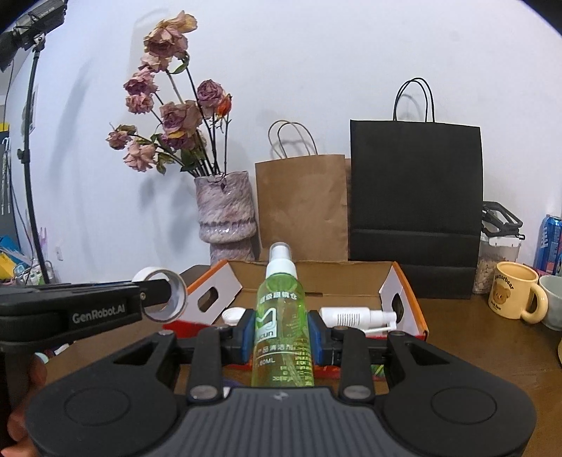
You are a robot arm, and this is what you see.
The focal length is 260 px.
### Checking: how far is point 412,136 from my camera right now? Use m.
0.381 m from the camera.

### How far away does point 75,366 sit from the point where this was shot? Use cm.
Approximately 28.5 cm.

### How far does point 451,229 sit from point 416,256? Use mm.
Around 85 mm, point to point.

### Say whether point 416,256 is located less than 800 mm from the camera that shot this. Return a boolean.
true

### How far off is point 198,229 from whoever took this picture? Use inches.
28.2 in.

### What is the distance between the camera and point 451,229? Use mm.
Around 395 mm.

